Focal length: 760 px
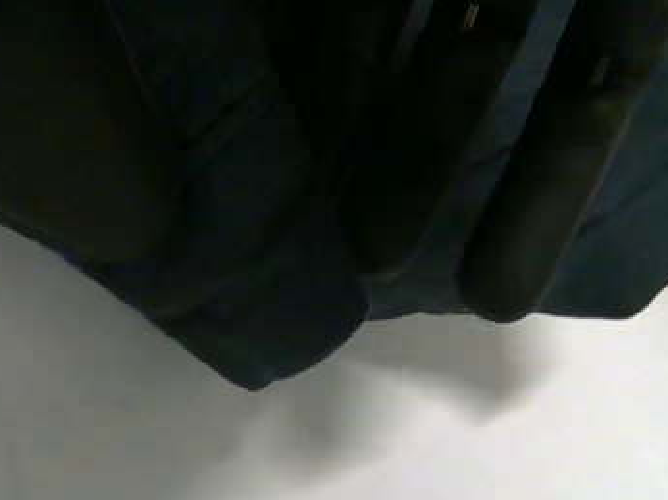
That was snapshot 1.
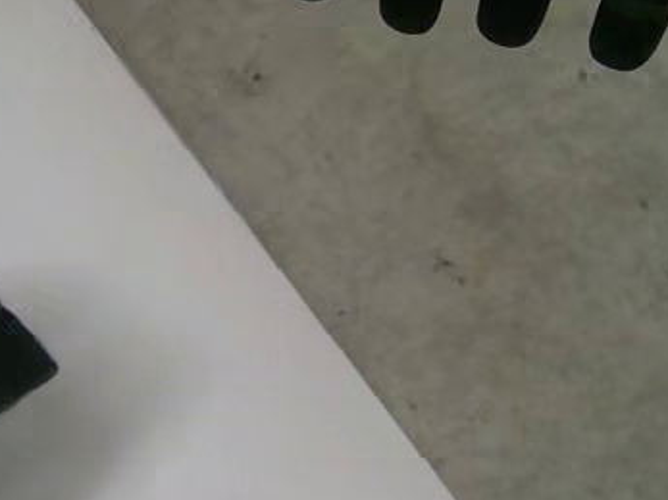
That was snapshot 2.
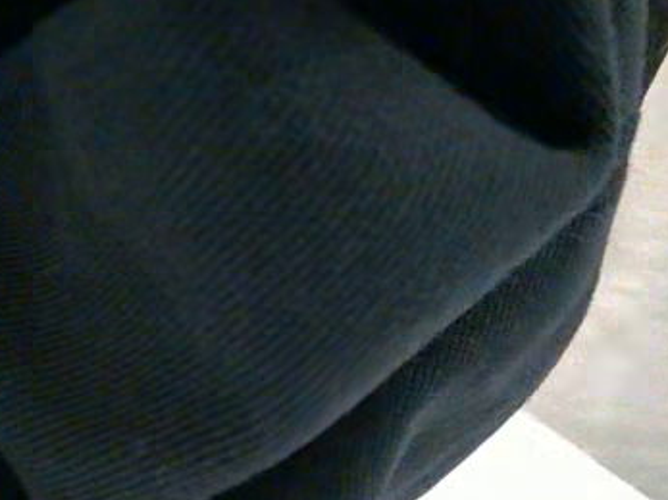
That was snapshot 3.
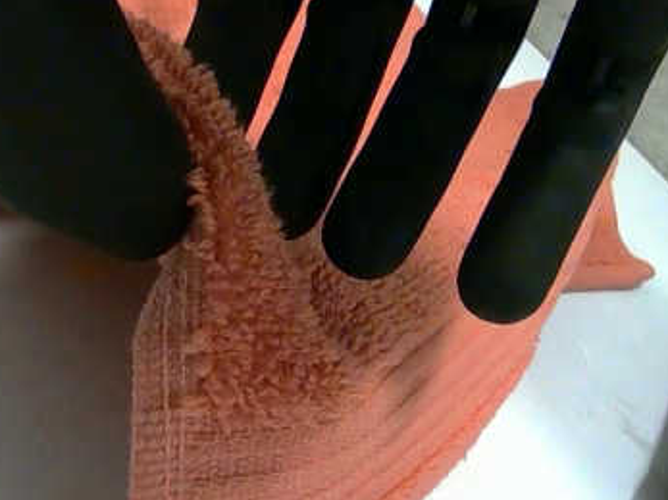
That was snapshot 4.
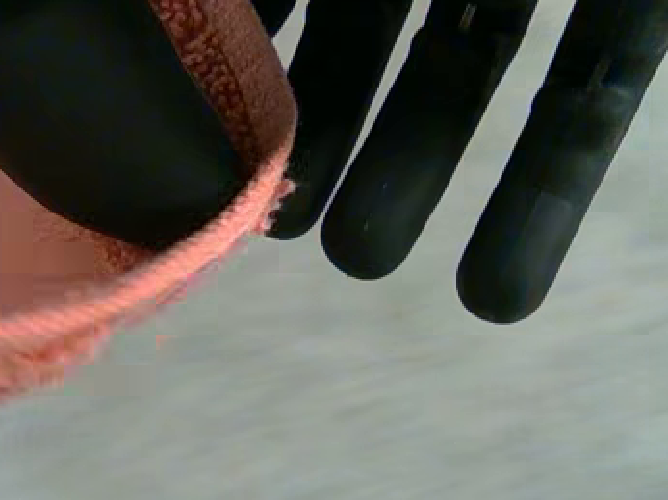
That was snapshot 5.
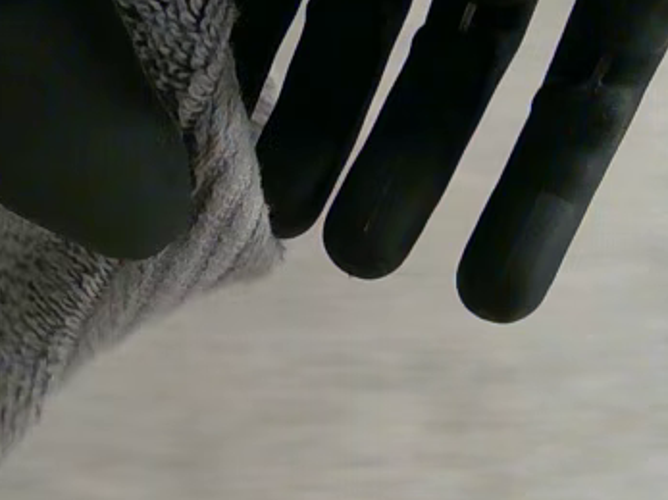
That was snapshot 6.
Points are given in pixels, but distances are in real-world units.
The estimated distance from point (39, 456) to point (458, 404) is 321 mm.
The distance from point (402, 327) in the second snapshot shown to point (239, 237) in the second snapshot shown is 148 mm.
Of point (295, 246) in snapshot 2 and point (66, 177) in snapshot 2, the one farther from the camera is point (295, 246) in snapshot 2.
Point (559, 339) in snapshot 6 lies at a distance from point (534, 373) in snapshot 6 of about 36 mm.
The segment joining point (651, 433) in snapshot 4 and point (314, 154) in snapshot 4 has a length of 246 mm.
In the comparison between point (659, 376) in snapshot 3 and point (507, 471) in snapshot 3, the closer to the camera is point (507, 471) in snapshot 3.
